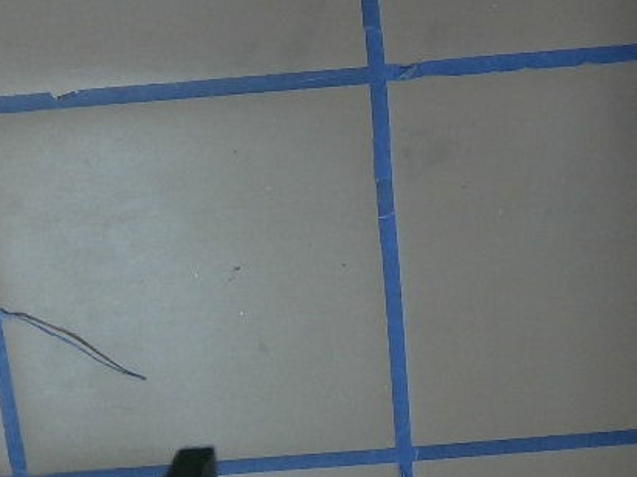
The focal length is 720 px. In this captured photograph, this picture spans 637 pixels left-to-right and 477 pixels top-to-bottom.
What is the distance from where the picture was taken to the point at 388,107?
0.420m

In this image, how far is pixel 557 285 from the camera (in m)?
0.436

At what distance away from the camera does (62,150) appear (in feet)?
1.444

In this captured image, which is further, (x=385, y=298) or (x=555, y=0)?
(x=385, y=298)

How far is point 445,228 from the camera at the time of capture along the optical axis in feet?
1.422

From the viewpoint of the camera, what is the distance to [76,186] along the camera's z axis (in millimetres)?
444

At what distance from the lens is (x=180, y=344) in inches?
18.17

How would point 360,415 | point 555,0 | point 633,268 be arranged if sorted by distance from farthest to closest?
point 360,415 → point 633,268 → point 555,0

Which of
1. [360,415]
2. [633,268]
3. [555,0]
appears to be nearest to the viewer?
[555,0]

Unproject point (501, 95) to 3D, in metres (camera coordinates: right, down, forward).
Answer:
(0.107, -0.084, 0.414)

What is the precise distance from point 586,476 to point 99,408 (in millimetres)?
314

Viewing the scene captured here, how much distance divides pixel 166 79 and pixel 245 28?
0.055 m

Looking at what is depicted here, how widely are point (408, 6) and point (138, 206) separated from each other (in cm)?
19.9

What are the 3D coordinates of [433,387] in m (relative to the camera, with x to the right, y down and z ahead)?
(0.073, 0.094, 0.456)

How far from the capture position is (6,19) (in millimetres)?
425

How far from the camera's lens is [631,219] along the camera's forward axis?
42.4cm

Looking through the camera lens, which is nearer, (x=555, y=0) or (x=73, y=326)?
(x=555, y=0)

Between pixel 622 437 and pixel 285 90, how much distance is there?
30.4 cm

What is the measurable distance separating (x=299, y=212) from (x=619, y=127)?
197 millimetres

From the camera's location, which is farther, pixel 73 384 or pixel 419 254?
pixel 73 384

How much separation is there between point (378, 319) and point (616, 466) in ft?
0.599

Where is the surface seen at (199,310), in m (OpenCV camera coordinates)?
(-0.073, 0.044, 0.456)

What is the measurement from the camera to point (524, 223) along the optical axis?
0.429m
